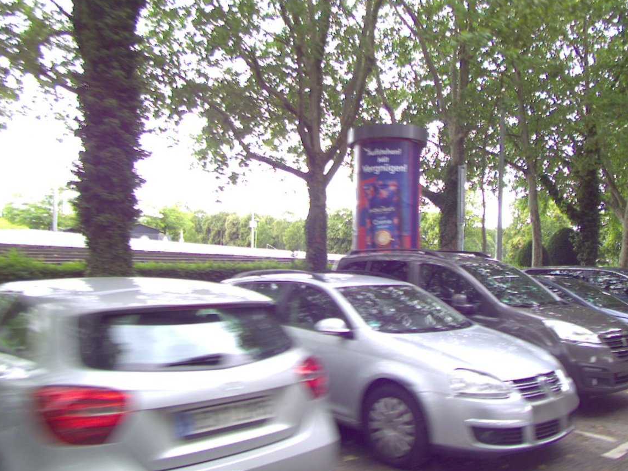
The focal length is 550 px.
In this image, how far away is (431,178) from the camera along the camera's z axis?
2757 centimetres

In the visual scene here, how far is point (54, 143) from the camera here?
767 inches

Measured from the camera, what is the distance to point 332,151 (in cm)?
1765

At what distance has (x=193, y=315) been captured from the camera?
9.28 feet

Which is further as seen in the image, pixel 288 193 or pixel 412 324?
pixel 288 193

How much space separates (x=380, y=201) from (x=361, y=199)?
0.45 meters

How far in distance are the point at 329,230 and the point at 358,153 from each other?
7.31m

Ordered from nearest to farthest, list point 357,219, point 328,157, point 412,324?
point 412,324 < point 357,219 < point 328,157

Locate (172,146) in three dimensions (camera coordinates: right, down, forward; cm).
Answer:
(-599, -359, 2355)

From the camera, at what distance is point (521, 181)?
4165cm

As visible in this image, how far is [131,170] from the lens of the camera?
45.7 ft

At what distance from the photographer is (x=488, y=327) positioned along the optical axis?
5.14 m

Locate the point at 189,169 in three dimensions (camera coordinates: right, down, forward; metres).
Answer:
(-5.48, -2.78, 24.39)

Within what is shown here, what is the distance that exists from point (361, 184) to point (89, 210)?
22.7 ft

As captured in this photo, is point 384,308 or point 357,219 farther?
point 357,219

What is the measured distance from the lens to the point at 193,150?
2420 centimetres

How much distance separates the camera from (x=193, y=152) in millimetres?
24241

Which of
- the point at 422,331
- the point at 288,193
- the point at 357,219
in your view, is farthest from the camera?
the point at 288,193

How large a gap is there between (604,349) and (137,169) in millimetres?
11927

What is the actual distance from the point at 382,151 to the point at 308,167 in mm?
7645

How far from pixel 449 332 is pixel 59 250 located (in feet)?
73.4

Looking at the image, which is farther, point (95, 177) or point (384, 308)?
point (95, 177)

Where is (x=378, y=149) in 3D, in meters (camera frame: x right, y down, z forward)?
(1.25, -1.58, 10.62)
